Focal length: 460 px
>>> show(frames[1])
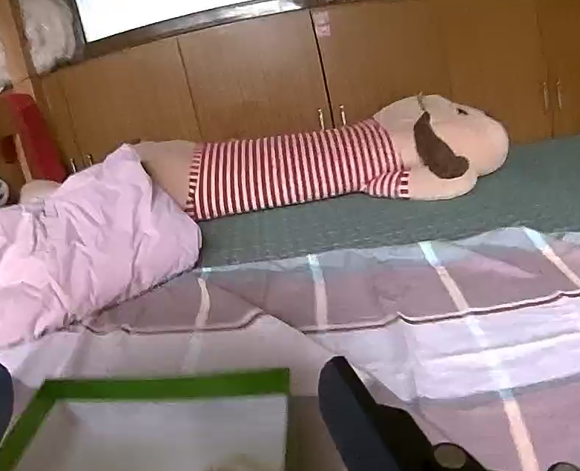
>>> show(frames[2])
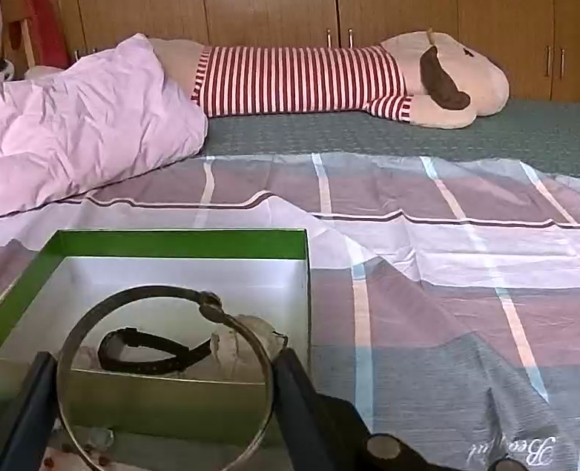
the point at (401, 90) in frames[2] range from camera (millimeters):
1033
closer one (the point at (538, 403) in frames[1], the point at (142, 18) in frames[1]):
point at (538, 403) in frames[1]
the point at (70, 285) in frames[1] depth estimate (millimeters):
673
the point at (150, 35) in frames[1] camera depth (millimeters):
1232
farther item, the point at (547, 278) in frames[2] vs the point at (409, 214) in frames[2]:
point at (409, 214) in frames[2]
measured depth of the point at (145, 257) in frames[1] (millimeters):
754
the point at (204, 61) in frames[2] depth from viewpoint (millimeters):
1058
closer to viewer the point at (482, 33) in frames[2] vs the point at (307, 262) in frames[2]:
point at (307, 262) in frames[2]
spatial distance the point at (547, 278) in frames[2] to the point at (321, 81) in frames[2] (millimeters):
747
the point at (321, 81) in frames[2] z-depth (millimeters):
1070
